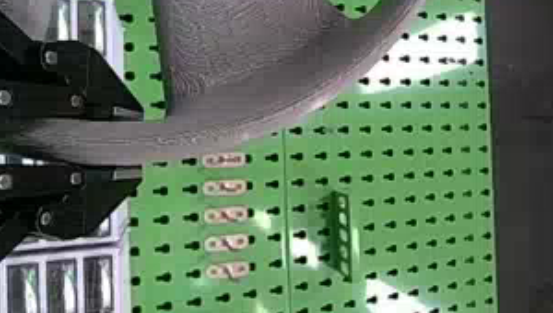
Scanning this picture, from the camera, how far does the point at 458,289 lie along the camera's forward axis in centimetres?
84.3

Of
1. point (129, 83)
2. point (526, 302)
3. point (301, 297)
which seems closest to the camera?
point (129, 83)

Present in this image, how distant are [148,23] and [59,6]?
0.184 meters

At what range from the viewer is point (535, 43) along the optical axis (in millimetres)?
970

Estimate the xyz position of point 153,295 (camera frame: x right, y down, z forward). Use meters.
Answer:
(-0.205, 0.234, 0.691)

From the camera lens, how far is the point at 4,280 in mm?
499

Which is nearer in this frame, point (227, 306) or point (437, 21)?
point (227, 306)

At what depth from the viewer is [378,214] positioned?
0.797m

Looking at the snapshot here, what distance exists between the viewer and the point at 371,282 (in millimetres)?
794

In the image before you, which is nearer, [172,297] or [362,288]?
[172,297]

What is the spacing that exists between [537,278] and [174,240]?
0.896 metres

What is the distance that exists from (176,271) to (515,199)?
0.819m

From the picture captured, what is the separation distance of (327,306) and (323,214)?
18.2cm

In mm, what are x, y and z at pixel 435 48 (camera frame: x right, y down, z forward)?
(345, -234, 831)

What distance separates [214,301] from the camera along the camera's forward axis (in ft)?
2.349

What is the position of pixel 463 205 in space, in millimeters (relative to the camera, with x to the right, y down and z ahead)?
(411, 107, 851)

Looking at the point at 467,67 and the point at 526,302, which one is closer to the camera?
the point at 467,67

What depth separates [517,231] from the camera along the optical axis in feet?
3.153

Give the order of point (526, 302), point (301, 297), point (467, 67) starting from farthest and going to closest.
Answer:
1. point (526, 302)
2. point (467, 67)
3. point (301, 297)

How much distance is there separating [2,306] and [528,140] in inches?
43.39

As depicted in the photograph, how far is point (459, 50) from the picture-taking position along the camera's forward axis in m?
0.847

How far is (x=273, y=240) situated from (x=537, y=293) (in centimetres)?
72.9

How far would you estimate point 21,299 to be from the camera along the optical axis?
1.650 feet
